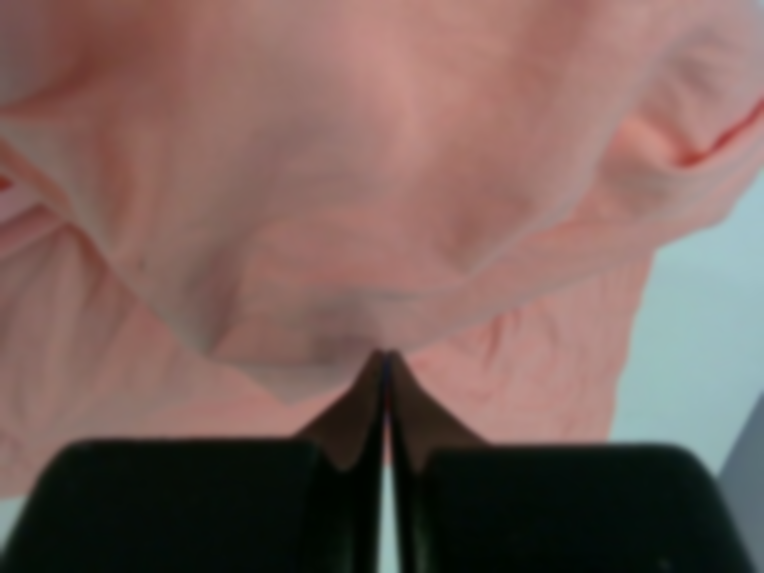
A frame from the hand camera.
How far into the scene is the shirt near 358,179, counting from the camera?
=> It's roughly 10.8 centimetres from the lens.
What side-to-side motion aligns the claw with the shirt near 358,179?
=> About 0.6 centimetres to the left.
